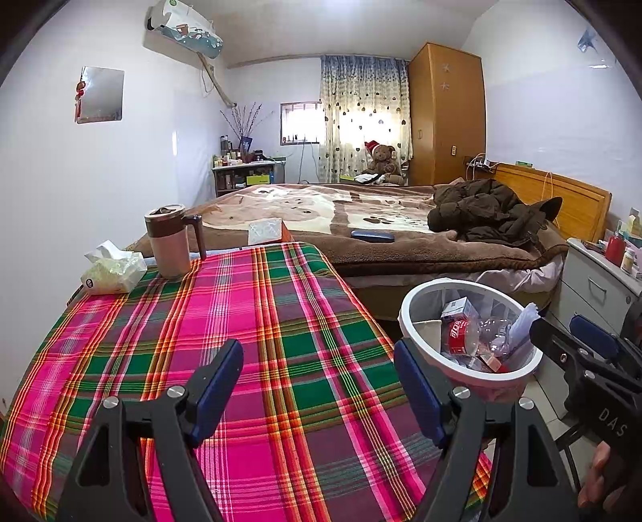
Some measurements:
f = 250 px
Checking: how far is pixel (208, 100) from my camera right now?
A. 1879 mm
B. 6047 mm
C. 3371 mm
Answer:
A. 1879 mm
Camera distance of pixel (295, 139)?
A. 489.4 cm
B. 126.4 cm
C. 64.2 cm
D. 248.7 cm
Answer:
D. 248.7 cm
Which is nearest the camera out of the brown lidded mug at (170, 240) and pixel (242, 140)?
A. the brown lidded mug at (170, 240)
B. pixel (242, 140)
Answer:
A. the brown lidded mug at (170, 240)
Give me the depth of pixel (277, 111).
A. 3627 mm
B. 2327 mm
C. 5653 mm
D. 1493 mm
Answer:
B. 2327 mm
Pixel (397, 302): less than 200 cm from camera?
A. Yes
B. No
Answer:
A. Yes
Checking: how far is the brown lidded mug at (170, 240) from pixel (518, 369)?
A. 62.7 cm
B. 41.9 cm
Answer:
A. 62.7 cm
